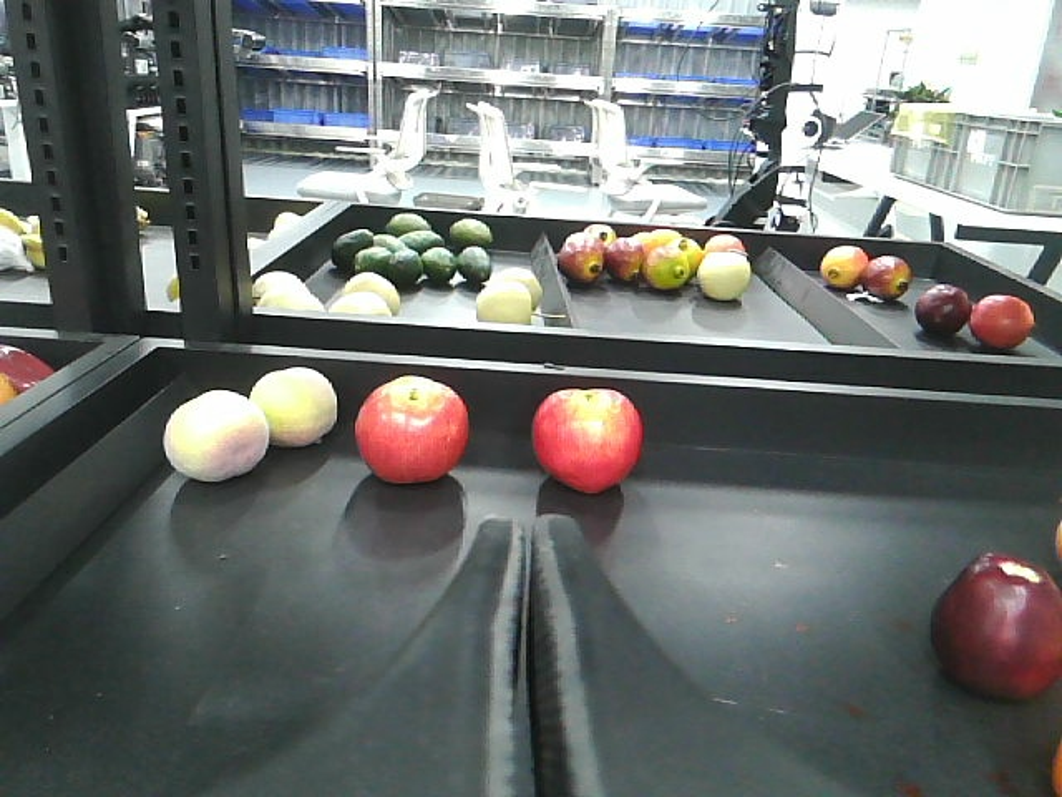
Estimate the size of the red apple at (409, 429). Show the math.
Real size ≈ 9.7 cm
Edge pixels: (355, 429), (468, 429)
Size in the image = 468 − 355 = 113 px
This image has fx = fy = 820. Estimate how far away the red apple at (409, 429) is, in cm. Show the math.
Distance from the camera = focal length × real size / size in the image = 820 × 9.7 / 113 = 70.4 cm
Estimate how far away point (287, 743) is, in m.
0.450
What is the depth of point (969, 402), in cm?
80.9
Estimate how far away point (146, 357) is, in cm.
80.2
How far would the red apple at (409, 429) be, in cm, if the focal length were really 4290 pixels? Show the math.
Distance from the camera = focal length × real size / size in the image = 4290 × 9.7 / 113 = 368.3 cm
